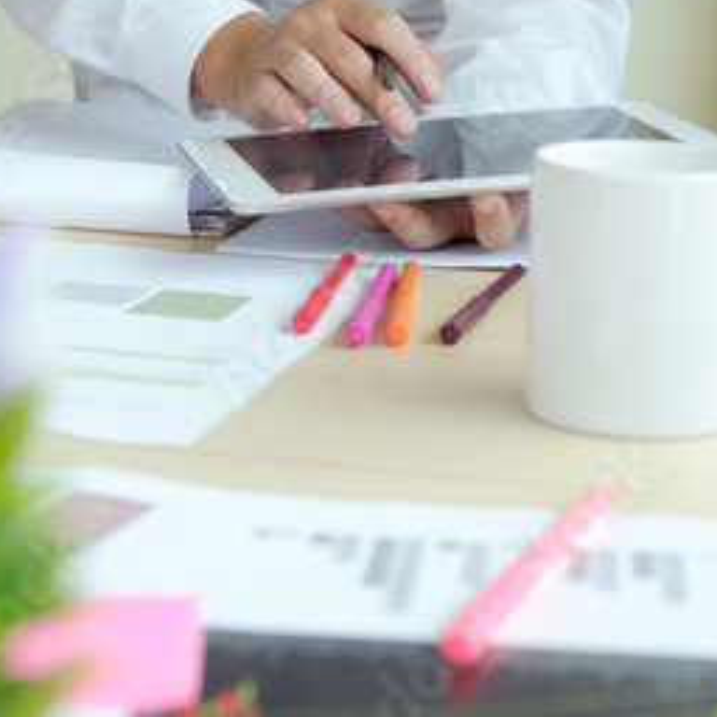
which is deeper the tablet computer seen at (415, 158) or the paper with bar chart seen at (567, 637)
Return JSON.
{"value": "tablet computer"}

